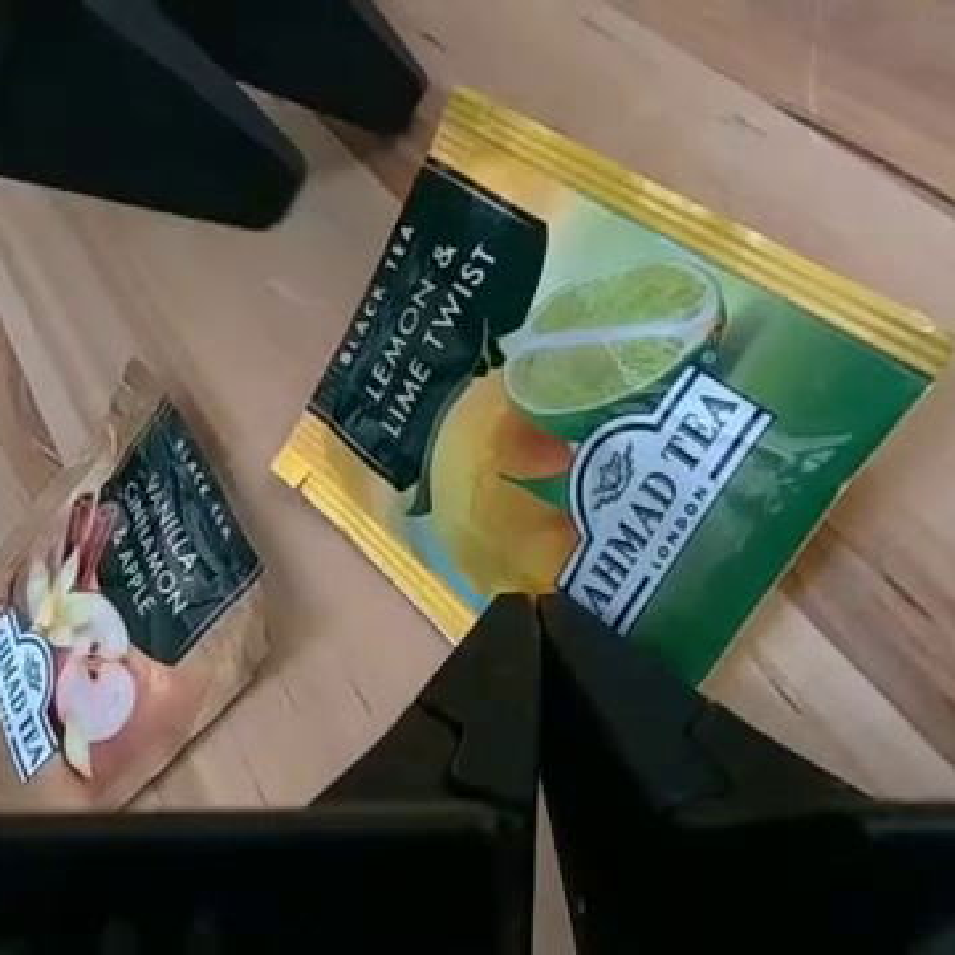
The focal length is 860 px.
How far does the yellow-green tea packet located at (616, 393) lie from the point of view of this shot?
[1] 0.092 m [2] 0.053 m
1
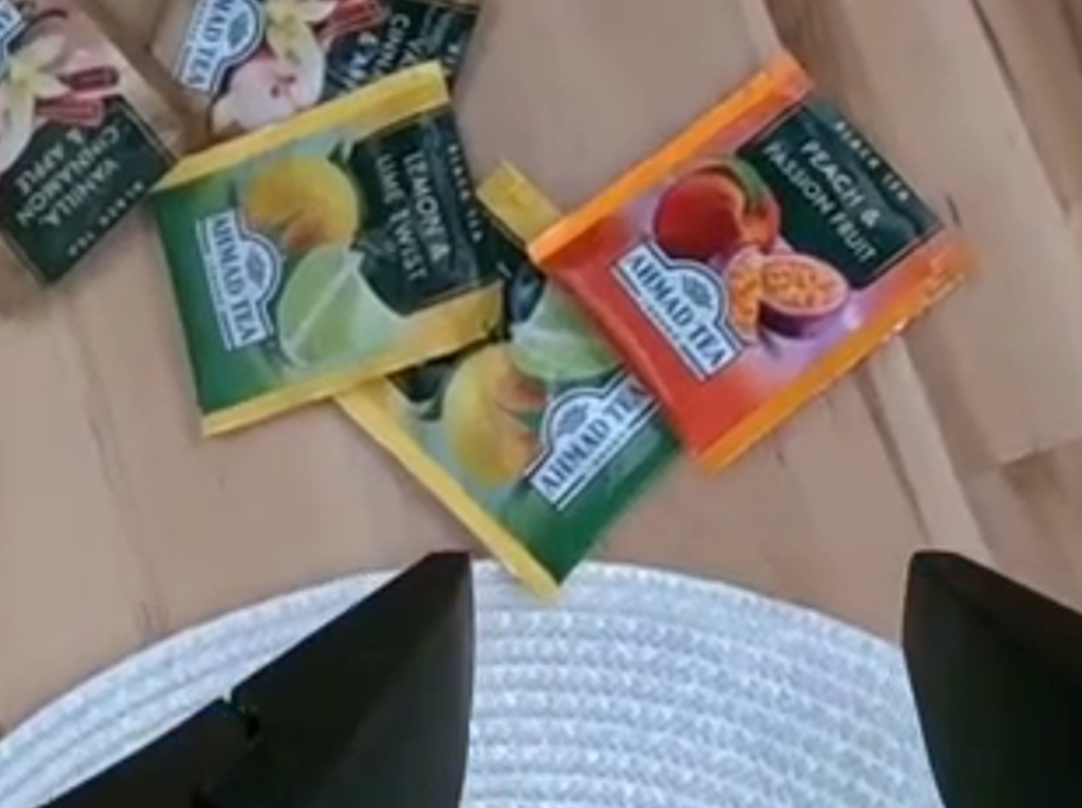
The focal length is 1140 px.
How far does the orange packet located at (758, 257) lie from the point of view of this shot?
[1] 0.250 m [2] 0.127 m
1
